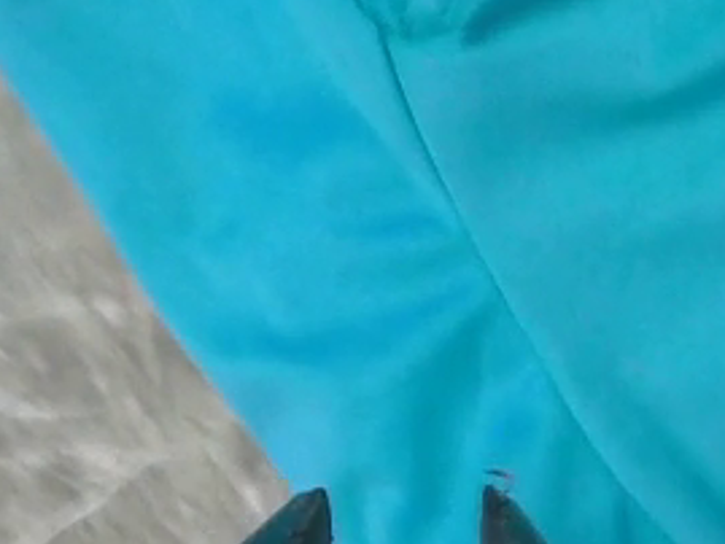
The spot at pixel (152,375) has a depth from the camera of 298 mm.
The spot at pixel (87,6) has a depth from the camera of 279 mm.
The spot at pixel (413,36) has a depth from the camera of 233 mm.
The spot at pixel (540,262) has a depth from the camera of 227 mm.
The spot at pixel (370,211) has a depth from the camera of 246 mm.
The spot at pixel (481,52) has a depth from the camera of 229 mm.
